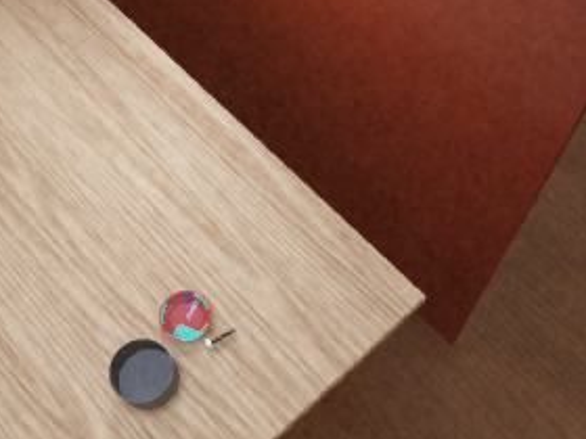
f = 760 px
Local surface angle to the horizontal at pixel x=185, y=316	1 degree
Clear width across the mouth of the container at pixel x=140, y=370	9.2cm
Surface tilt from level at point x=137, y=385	0 degrees
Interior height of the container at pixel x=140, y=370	5.3cm
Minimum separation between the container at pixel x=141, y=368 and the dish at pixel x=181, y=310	2.1cm
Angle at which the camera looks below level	65 degrees
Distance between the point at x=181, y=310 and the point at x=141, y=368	10.8cm
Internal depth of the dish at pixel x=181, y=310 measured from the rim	1.4cm
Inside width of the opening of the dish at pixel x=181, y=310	7.4cm
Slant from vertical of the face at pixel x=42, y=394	90 degrees
